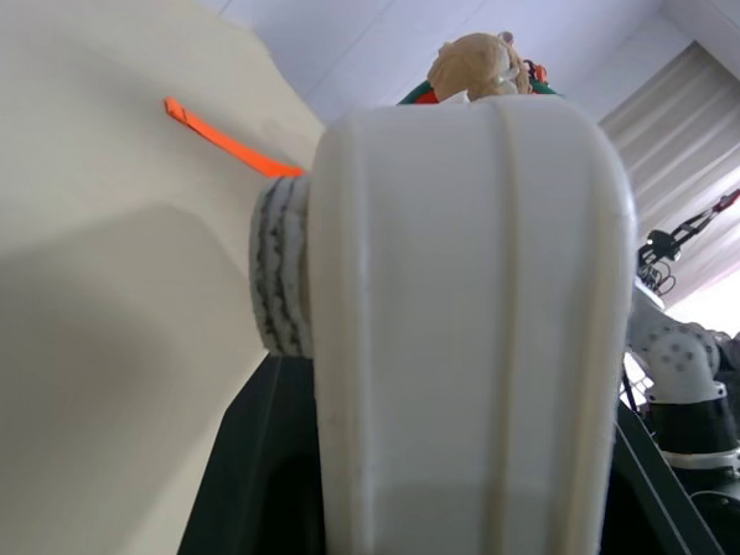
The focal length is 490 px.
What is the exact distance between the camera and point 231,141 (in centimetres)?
34.0

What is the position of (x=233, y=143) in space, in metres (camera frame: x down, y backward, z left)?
(-0.094, -0.340, 0.095)

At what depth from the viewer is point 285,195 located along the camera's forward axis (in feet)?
0.21

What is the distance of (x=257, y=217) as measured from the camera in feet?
0.21

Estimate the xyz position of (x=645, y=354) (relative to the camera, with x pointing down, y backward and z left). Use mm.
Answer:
(60, -369, -211)

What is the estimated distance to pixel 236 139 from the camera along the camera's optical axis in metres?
0.35

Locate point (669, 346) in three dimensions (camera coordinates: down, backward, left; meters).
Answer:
(0.052, -0.362, -0.226)

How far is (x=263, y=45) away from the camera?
0.64 m

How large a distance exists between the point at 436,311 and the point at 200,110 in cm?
32.5

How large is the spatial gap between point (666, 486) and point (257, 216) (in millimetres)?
65

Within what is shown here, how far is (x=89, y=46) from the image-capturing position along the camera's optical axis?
0.28m

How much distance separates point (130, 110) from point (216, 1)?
0.37 meters

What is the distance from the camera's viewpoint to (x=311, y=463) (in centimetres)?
6.3

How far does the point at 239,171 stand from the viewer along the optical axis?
0.32 m

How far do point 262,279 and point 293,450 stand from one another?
2.2 centimetres

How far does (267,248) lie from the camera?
2.45 inches

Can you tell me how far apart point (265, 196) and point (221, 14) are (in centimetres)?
60.0

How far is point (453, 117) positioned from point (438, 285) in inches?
0.84
